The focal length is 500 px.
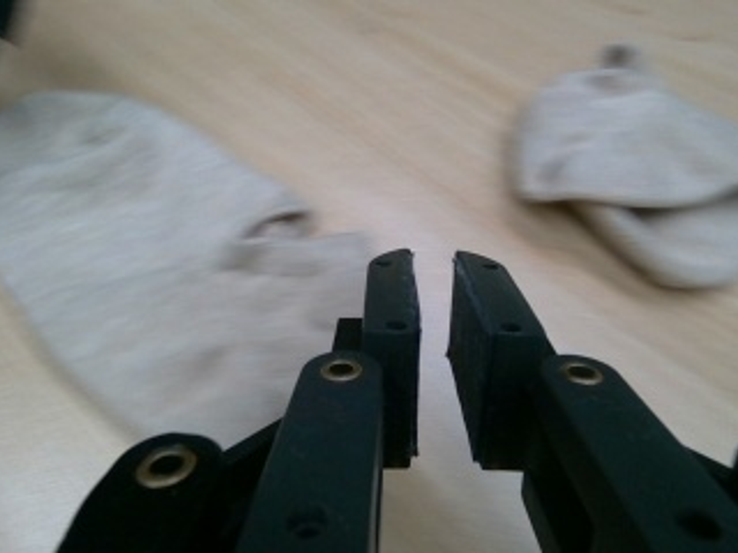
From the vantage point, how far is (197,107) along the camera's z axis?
0.205m

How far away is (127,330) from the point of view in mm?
146

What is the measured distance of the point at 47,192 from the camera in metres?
0.178

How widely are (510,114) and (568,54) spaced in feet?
0.187

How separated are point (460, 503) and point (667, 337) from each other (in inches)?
3.26

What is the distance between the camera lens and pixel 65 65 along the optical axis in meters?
0.218

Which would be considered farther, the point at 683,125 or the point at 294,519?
the point at 683,125

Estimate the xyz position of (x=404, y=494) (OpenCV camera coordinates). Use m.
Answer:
(0.009, 0.055, 0.125)

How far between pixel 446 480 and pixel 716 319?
0.334ft

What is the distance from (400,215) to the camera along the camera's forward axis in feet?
0.573

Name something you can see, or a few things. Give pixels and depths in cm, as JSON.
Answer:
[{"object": "sock", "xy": [134, 231], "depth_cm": 16.7}]

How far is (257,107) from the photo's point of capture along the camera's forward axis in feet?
0.673

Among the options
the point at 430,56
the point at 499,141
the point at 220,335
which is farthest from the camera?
the point at 430,56

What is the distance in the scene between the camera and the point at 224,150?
19.1 centimetres

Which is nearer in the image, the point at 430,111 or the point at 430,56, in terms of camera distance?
the point at 430,111

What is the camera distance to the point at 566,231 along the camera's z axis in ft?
0.563

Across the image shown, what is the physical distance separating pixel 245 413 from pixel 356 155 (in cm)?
10.4

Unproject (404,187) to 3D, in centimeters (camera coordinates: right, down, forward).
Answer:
(1.3, -3.2, 18.2)
